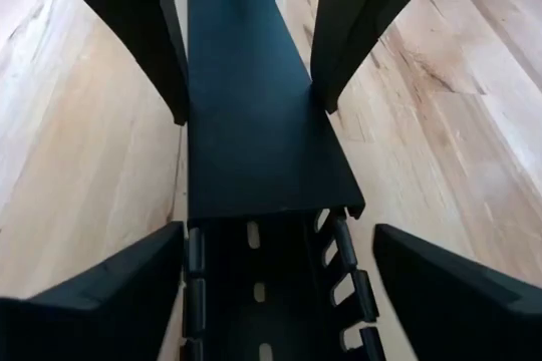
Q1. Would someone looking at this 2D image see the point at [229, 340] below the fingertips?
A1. yes

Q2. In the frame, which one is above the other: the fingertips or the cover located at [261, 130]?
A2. the cover located at [261, 130]

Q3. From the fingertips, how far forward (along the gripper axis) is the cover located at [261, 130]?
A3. roughly 0.012 m

